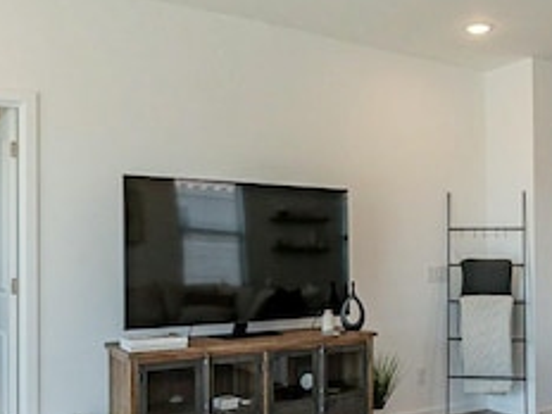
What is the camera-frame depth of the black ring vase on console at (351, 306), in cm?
433.2
